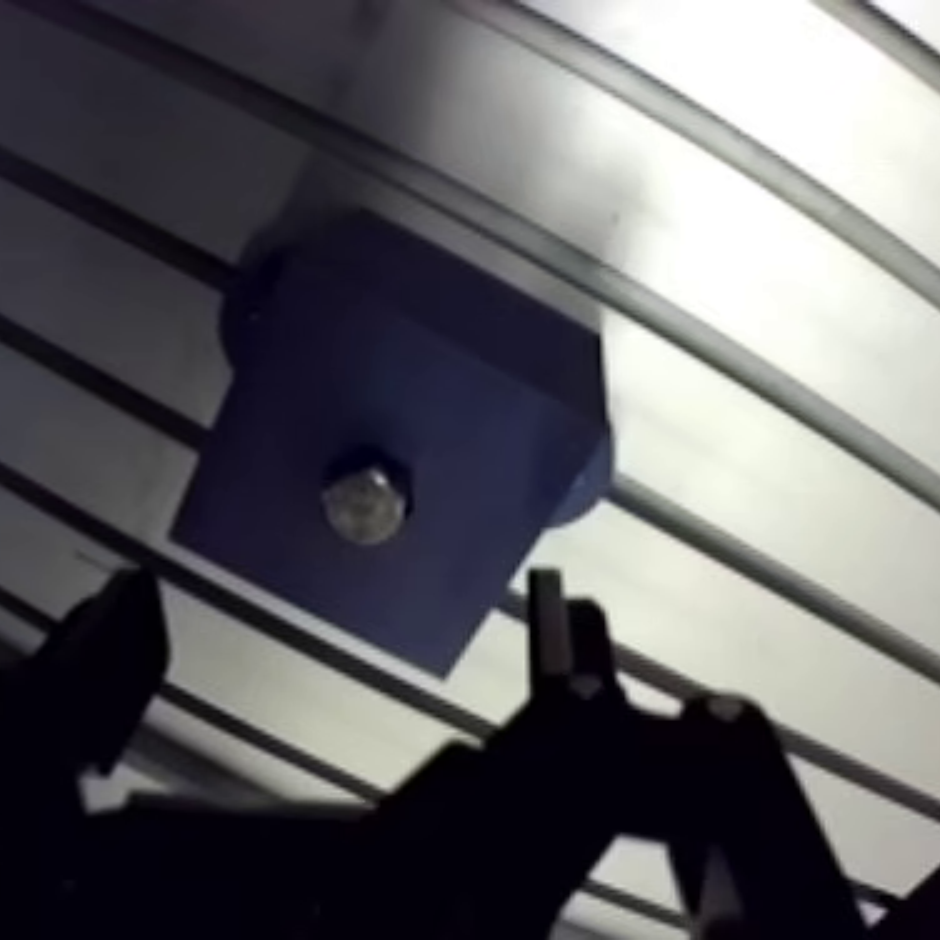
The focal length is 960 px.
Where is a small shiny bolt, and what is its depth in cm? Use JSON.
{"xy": [366, 503], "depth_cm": 19.7}
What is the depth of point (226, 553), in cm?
21.3
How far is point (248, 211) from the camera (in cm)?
24.9
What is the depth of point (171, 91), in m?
0.23
